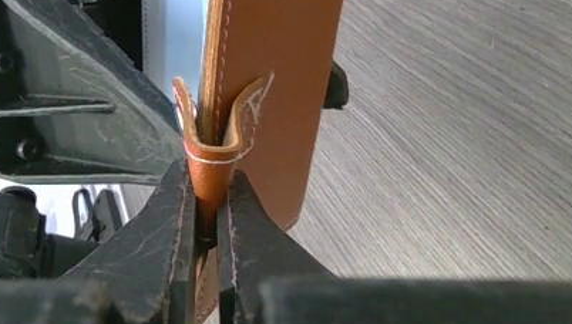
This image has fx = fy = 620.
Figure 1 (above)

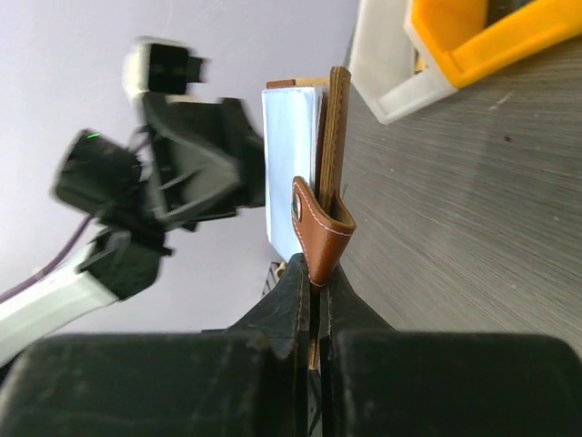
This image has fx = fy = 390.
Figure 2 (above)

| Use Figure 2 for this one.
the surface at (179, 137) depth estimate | 28 cm |
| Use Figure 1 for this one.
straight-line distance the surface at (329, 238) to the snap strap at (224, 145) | 23 cm |
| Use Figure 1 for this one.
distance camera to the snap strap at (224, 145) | 12 cm |
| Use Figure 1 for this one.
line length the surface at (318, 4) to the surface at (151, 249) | 7 cm |
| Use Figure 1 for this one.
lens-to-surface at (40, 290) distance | 3 cm |
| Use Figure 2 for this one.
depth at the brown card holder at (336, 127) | 12 cm |
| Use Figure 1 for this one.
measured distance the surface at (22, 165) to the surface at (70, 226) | 50 cm |
